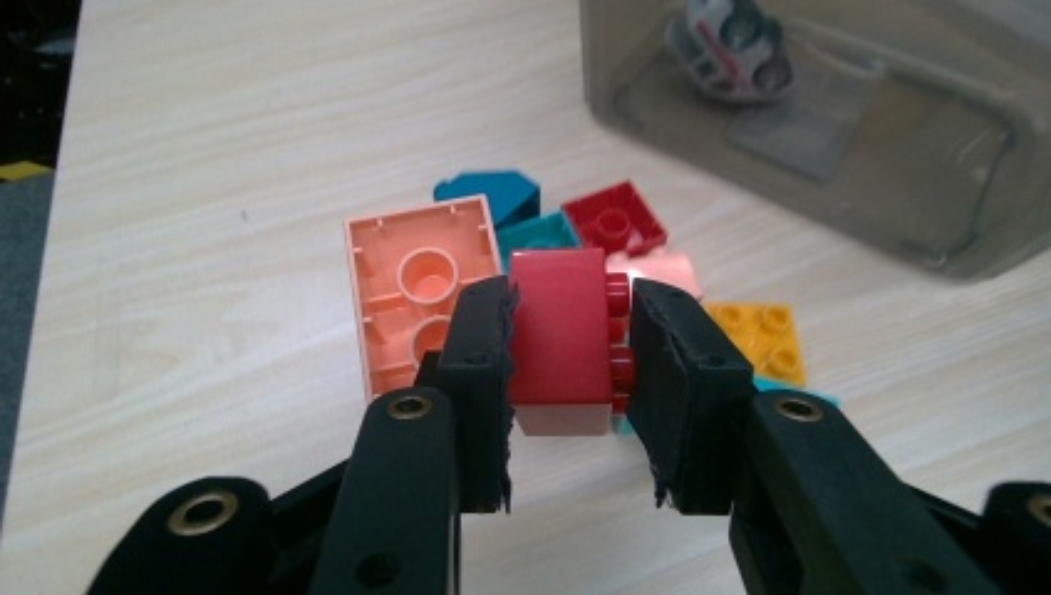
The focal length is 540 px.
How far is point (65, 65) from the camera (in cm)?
122.2
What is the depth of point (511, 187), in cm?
21.0
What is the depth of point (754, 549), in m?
0.070
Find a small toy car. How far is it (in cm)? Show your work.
Location: (720, 38)
Edges: (672, 52), (784, 52)
Span in the image = 784 − 672 = 112 px
True span ≈ 4.9 cm
Distance = focal length × true span ÷ span in the image = 540 × 4.9 ÷ 112 = 23.6 cm
